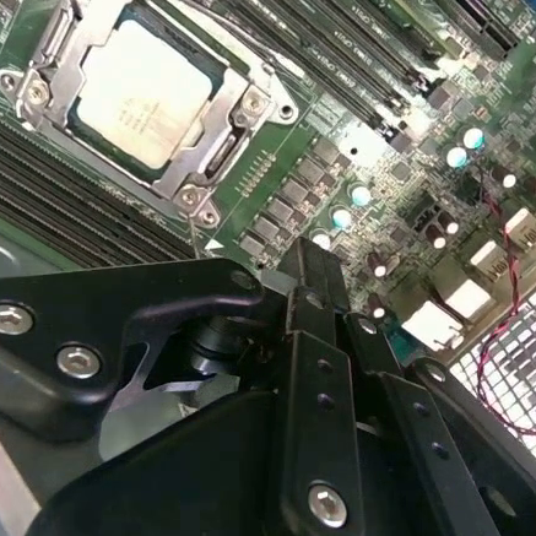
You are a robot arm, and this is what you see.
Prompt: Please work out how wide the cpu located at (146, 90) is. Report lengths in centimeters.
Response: 4.4 centimetres.

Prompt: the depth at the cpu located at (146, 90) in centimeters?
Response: 18.5 centimetres.

